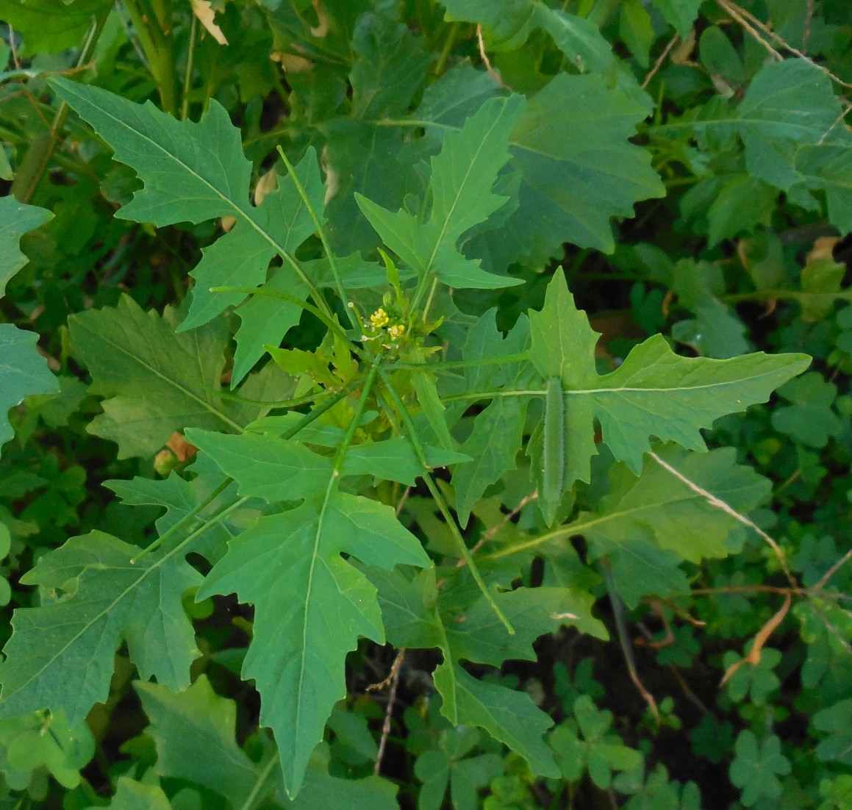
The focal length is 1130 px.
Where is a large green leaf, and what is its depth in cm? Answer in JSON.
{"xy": [303, 583], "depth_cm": 23.5}
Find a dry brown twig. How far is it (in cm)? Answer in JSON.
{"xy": [732, 514], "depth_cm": 33.5}
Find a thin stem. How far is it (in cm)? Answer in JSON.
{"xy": [440, 502], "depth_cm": 26.3}
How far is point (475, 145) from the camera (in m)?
0.273
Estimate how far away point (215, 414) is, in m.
0.333
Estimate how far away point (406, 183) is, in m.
0.346
